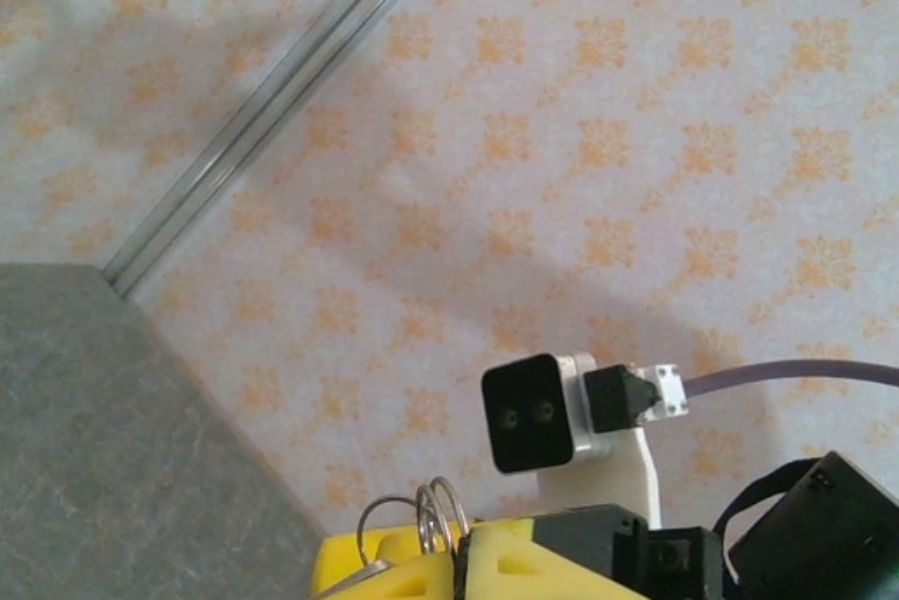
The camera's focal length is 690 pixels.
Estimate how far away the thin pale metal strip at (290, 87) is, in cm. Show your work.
Real size ≈ 4.0 cm
Edges: (273, 72), (304, 99)
Size in the image = √((304 − 273)² + (99 − 72)²) = 41 px
Depth = focal length × real size ÷ size in the image = 690 × 4.0 ÷ 41 = 67.3 cm
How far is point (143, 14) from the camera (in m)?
0.518
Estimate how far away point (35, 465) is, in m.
0.492
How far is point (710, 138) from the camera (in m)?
0.618
